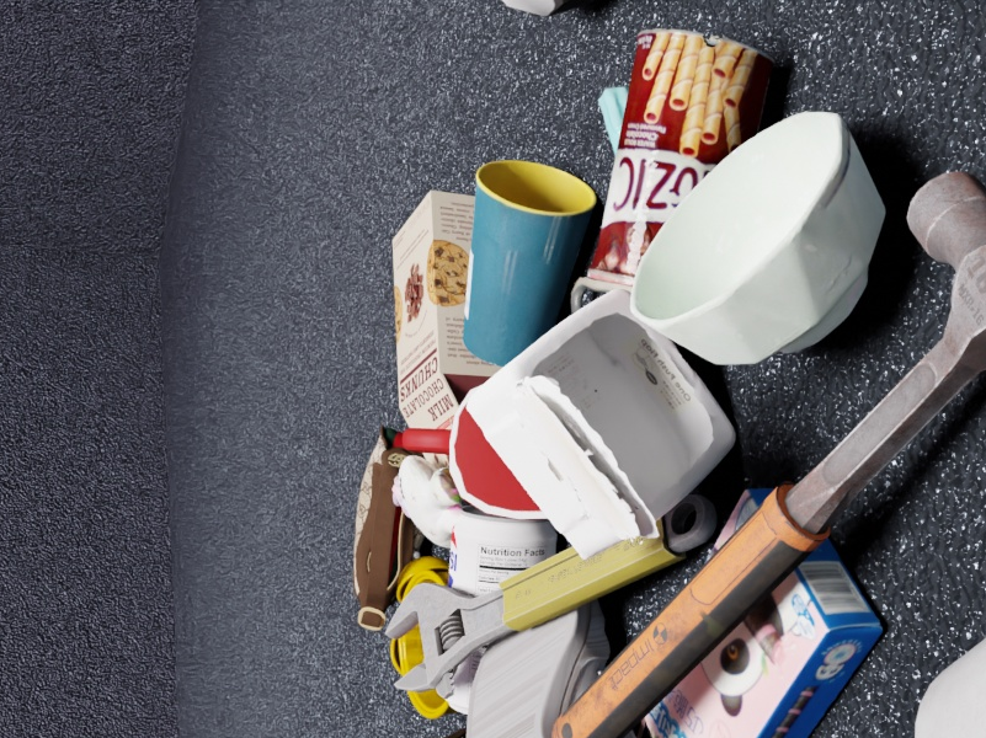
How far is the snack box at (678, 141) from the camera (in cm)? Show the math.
Edge pixels: (683, 30), (630, 285)
Actual size: about 12.9 cm
Size in pixels = sqrt((683 - 630)^2 + (285 - 30)^2) = 260 px
Focal length: about 1130 px
Distance = focal length * actual size / size in pixels = 1130 * 12.9 / 260 = 56.1 cm
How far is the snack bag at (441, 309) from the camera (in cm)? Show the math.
Edge pixels: (435, 190), (446, 427)
Actual size: about 17.7 cm
Size in pixels = sqrt((446 - 435)^2 + (427 - 190)^2) = 237 px
Distance = focal length * actual size / size in pixels = 1130 * 17.7 / 237 = 84.4 cm
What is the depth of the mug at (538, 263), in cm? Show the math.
Edge pixels: (518, 160), (503, 366)
Actual size: about 13.7 cm
Size in pixels = sqrt((518 - 503)^2 + (366 - 160)^2) = 207 px
Distance = focal length * actual size / size in pixels = 1130 * 13.7 / 207 = 74.8 cm
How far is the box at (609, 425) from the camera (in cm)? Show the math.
Edge pixels: (473, 506), (676, 347)
Actual size: about 12.0 cm
Size in pixels = sqrt((676 - 473)^2 + (506 - 347)^2) = 258 px
Distance = focal length * actual size / size in pixels = 1130 * 12.0 / 258 = 52.6 cm
